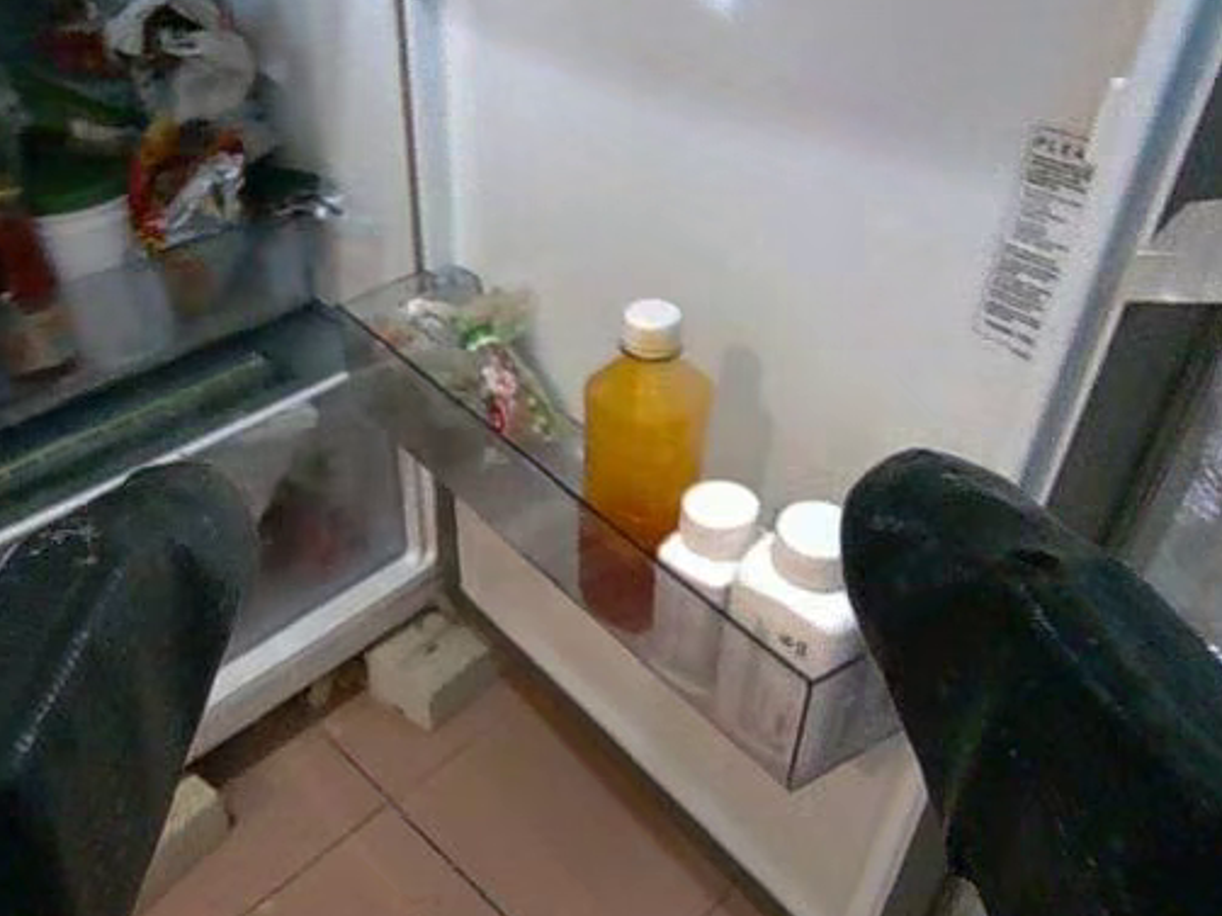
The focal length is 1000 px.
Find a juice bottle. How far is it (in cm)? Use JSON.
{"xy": [647, 404], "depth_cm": 47.3}
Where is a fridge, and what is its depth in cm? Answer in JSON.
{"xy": [878, 127], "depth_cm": 42.9}
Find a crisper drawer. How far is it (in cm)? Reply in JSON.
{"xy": [317, 472], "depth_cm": 87.5}
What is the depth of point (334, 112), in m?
0.801
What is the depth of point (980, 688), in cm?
7.6
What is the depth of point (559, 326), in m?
0.677
